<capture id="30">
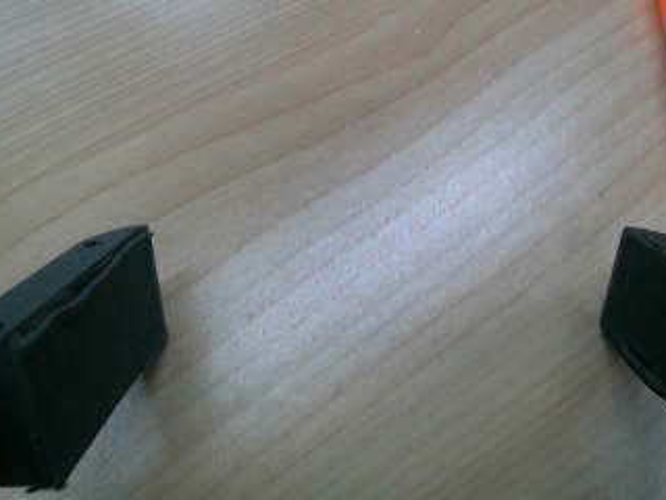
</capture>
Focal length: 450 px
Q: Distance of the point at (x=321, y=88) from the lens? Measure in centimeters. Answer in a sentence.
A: That's 12.1 cm.
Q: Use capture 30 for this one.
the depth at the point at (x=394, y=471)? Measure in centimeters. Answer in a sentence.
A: I'd say 8.5 cm.
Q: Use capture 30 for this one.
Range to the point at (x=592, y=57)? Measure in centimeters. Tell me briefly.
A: Roughly 12.3 cm.
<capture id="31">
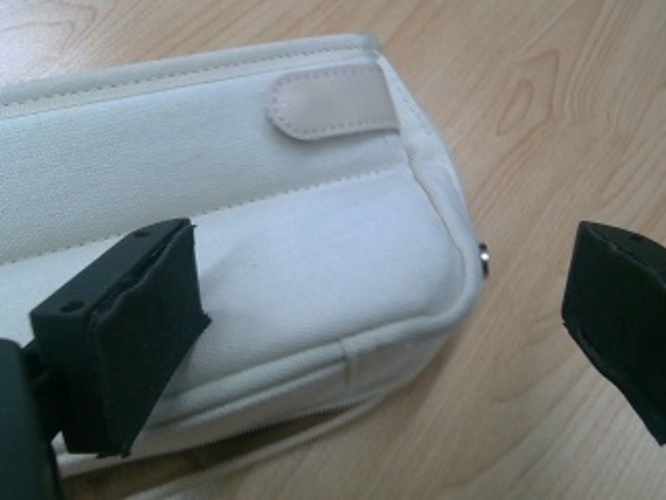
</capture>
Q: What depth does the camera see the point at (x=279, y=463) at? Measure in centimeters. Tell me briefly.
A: 12.8 cm or so.
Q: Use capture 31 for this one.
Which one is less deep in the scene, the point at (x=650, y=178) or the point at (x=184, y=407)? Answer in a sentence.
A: It's the point at (x=184, y=407).
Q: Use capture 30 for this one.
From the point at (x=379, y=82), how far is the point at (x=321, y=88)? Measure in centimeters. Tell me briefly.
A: Close to 1.6 cm.
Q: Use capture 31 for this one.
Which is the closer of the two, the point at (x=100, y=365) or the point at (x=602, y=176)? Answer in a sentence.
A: The point at (x=100, y=365) is the nearer one.
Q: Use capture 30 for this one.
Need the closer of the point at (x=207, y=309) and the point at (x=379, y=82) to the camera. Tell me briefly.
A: the point at (x=207, y=309)
